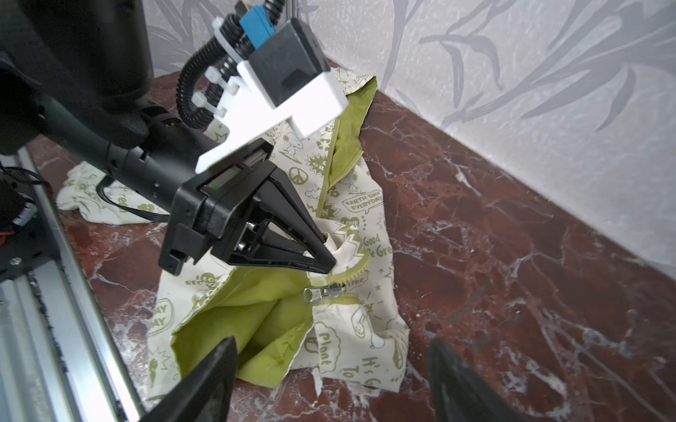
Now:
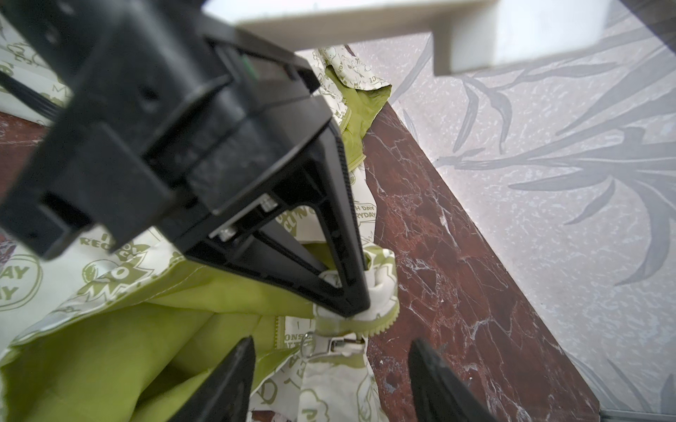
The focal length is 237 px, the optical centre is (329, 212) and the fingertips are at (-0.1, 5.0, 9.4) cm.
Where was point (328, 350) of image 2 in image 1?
[322, 295]
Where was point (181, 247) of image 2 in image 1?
[225, 260]
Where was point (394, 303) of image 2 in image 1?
[362, 258]
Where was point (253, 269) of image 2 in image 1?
[263, 260]
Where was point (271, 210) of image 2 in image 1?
[254, 229]
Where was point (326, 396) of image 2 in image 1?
[331, 324]
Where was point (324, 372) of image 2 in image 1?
[325, 310]
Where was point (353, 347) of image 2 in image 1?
[338, 290]
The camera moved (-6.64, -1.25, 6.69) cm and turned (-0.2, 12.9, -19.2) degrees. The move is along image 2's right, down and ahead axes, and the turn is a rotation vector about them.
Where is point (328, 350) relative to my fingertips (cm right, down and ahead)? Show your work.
Match in image 1: (322, 295)
Lens distortion: small
Corrected for the turn = (322, 295) rotated by (0.2, -12.9, 19.2) degrees = (240, 282)
Shift in x = 240 - 328 = -88 px
Pixels from centre = 240 - 329 = -89 px
Depth = (focal length · move right - pixels from centre · move ahead) / shift = (237 · (-6.64) - (-89) · 6.69) / (-88) = (-1573.68 - (-595.41)) / (-88) = -978.27 / (-88) = 11.1 cm
Right of the camera ≈ 0.0 cm
Down from the camera ≈ 6.0 cm
Offset = (right, down, depth) - fingertips = (0.0, 6.0, 11.1) - (-0.1, 5.0, 9.4) = (0.1, 1.0, 1.7) cm
Would the fingertips close on that exact spot? maybe
